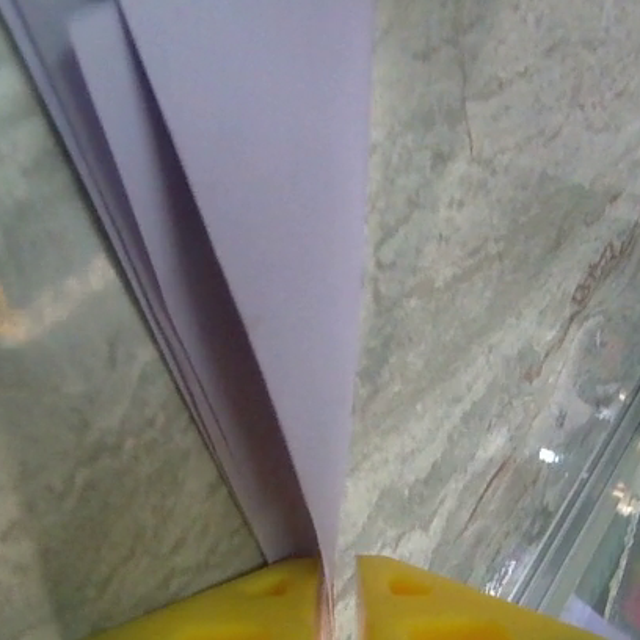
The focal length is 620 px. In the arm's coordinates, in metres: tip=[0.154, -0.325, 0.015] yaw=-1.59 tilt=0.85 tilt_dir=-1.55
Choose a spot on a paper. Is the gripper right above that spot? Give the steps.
Paper: pixel (207, 105)
Where the gripper would land: (305, 572)
Gap right in the picture ~ -0.014 m
Gap up in the picture ~ 0.068 m
Picture right, in the arm's axes = (cos(yaw), sin(yaw)) = (cos(-1.59), sin(-1.59)) = (-0.019, -1.000)
Picture up, in the arm's axes = (-sin(yaw), cos(yaw)) = (1.000, -0.019)
Move = gap right * picture right + gap up * picture up = -0.014 * (-0.019, -1.000) + 0.068 * (1.000, -0.019) = (0.068, 0.013) m
Goal = tip + move = (0.154, -0.325) + (0.068, 0.013) = (0.222, -0.312) m
Distance to move = sqrt(0.068**2 + 0.013**2) = 0.069 m
Lined up (within 0.02 m)? 0.069 >= 0.02, so no
